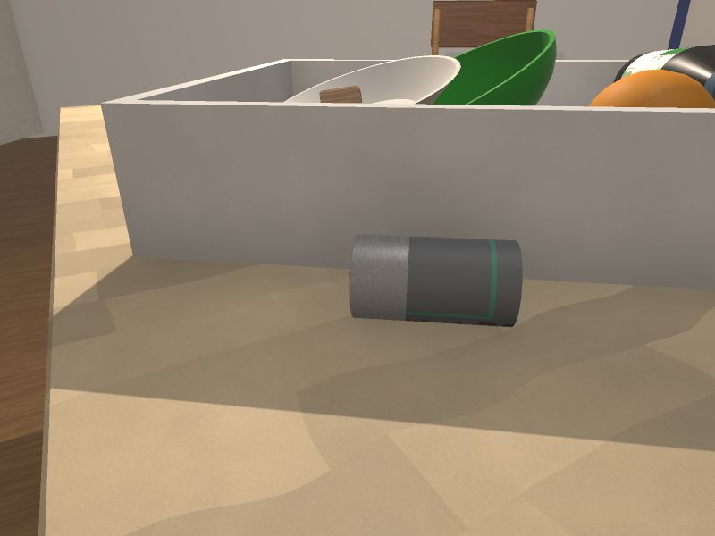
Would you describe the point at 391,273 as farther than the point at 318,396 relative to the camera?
Yes

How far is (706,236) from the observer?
0.705 feet

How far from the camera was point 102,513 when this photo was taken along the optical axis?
124 millimetres

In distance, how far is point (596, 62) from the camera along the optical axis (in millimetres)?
449

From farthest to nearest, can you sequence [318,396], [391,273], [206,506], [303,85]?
[303,85] → [391,273] → [318,396] → [206,506]

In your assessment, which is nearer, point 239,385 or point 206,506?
point 206,506

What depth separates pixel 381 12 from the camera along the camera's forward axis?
3342 millimetres

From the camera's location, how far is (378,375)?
6.74 inches

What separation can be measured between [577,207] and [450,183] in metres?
0.055

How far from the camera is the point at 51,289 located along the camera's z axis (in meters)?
0.231

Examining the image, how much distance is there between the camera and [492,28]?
7.035 ft

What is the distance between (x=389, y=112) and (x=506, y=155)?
5.2 cm

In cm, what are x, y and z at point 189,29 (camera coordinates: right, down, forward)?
(-117.1, -166.2, 355.8)

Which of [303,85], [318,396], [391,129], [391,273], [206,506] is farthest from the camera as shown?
[303,85]

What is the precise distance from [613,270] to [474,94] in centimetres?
23.3

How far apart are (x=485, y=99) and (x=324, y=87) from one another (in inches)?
6.43

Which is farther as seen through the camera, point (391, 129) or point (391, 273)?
point (391, 129)

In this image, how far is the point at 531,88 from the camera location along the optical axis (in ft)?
0.962

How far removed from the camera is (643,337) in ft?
0.627

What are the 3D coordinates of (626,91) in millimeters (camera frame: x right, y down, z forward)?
(157, -103, 298)

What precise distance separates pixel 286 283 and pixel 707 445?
163 mm

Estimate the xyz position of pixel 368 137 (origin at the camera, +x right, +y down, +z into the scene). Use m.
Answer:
(0.005, -0.056, 0.217)

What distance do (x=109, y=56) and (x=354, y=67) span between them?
3943mm
